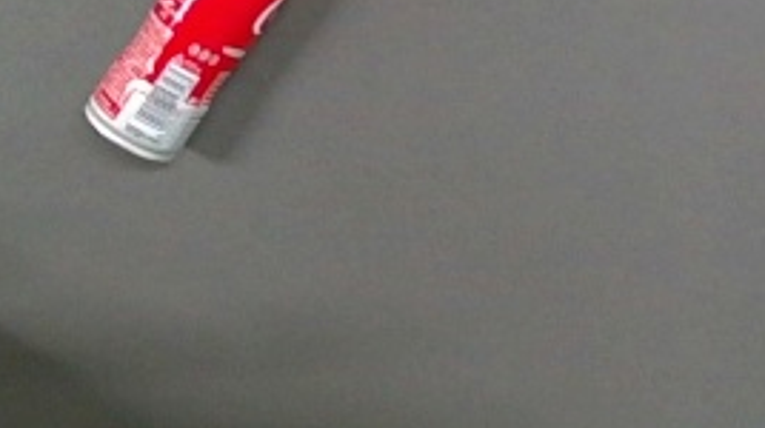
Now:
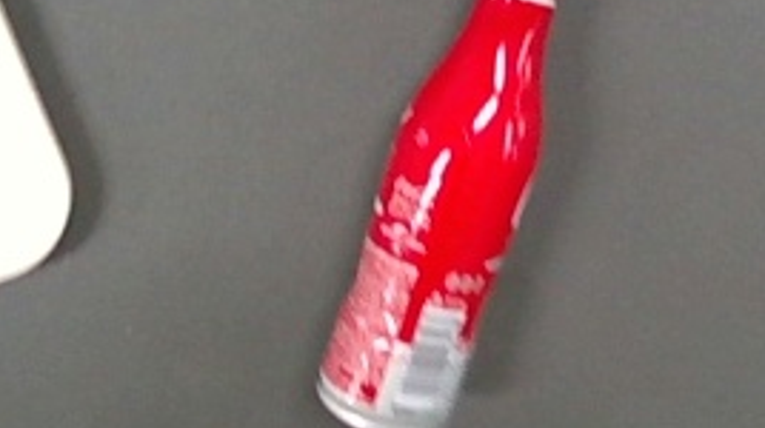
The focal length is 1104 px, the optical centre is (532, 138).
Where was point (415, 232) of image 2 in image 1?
[182, 9]
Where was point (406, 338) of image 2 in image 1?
[151, 80]
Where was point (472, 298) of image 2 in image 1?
[206, 67]
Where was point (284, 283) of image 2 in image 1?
[94, 30]
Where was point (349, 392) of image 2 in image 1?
[102, 108]
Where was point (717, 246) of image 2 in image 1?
[409, 106]
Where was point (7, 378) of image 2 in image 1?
out of view
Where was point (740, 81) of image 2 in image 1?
out of view
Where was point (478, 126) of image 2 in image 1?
out of view
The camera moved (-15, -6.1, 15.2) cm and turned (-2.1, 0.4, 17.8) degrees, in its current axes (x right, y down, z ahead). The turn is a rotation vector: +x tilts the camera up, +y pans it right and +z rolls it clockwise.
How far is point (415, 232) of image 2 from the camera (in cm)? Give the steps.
Match in image 1: (182, 9)
Lens distortion: small
Without the rotation = (182, 9) rotated by (2.1, -0.4, -17.8) degrees = (143, 83)
Parallax in x = 143 − 415 = -272 px
Pixels from centre = 143 − 532 = -389 px
Depth = (focal length × move right − pixels from centre × move ahead) / parallax = (1104 × (-15) − (-389) × 15.2) / (-272) = (-16560 − (-5912.8)) / (-272) = -10647.2 / (-272) = 39.1 cm
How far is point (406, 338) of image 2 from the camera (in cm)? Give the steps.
Match in image 1: (151, 80)
Lens distortion: small
Without the rotation = (151, 80) rotated by (2.1, -0.4, -17.8) degrees = (136, 161)
Parallax in x = 136 − 406 = -270 px
Pixels from centre = 136 − 532 = -396 px
Depth = (focal length × move right − pixels from centre × move ahead) / parallax = (1104 × (-15) − (-396) × 15.2) / (-270) = (-16560 − (-6019.2)) / (-270) = -10540.8 / (-270) = 39.0 cm
